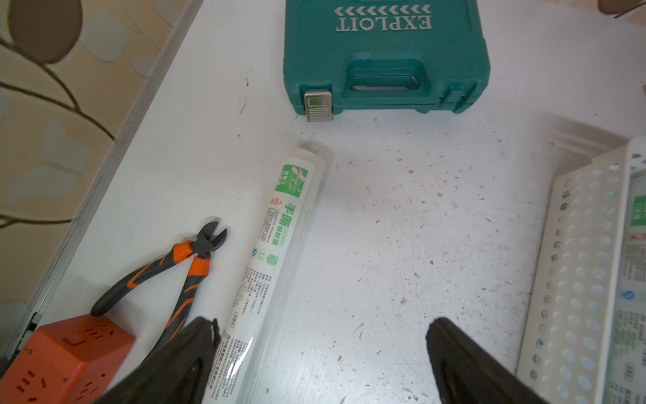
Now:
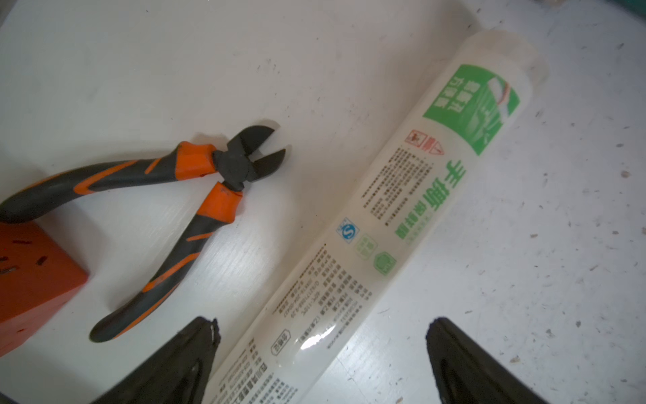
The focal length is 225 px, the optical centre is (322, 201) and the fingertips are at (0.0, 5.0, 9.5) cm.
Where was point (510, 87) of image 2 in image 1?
[300, 167]
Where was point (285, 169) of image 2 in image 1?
[229, 238]
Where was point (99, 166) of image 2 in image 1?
[136, 270]
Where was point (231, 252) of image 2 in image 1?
[212, 294]
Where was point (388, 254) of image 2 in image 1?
[272, 254]
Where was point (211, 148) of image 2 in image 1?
[189, 242]
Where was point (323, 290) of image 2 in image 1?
[248, 284]
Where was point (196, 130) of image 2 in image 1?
[180, 236]
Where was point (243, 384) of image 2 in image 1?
[221, 352]
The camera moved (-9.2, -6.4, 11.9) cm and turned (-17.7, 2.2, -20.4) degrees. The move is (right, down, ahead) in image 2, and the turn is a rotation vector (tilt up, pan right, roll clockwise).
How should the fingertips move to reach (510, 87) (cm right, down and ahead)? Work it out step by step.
Match in image 1: (300, 167)
Lens distortion: small
Corrected for the turn = (300, 167) rotated by (17.7, -2.2, 20.4) degrees = (317, 83)
Disparity in x = 317 − 510 = -193 px
Pixels from centre = 317 − 322 = -5 px
Depth = (focal length × move right − pixels from centre × move ahead) ÷ disparity = (225 × (-9.2) − (-5) × 11.9) ÷ (-193) = (-2070 − (-59.5)) ÷ (-193) = -2010.5 ÷ (-193) = 10.4 cm
Right of the camera ≈ 8.7 cm
Down from the camera ≈ -4.9 cm
Offset = (right, down, depth) − fingertips = (8.7, -4.9, 10.4) − (0.0, 5.0, 9.5) = (8.7, -9.9, 0.9) cm
Between the fingers? no
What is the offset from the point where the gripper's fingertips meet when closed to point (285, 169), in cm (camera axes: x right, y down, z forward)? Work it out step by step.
Match in image 1: (229, 238)
Lens distortion: small
Corrected for the turn = (229, 238) rotated by (17.7, -2.2, 20.4) degrees = (222, 132)
Disparity in x = 222 − 285 = -63 px
Pixels from centre = 222 − 322 = -100 px
Depth = (focal length × move right − pixels from centre × move ahead) ÷ disparity = (225 × (-9.2) − (-100) × 11.9) ÷ (-63) = (-2070 − (-1190)) ÷ (-63) = -880 ÷ (-63) = 14.0 cm
Right of the camera = (x − centre x) × depth ÷ focal length = (285 − 322) × 14.0 ÷ 225 = -2.3 cm
Down from the camera = (y − centre y) × depth ÷ focal length = (169 − 201) × 14.0 ÷ 225 = -2.0 cm
Offset = (right, down, depth) − fingertips = (-2.3, -2.0, 14.0) − (0.0, 5.0, 9.5) = (-2.3, -7.0, 4.5) cm
Between the fingers? no
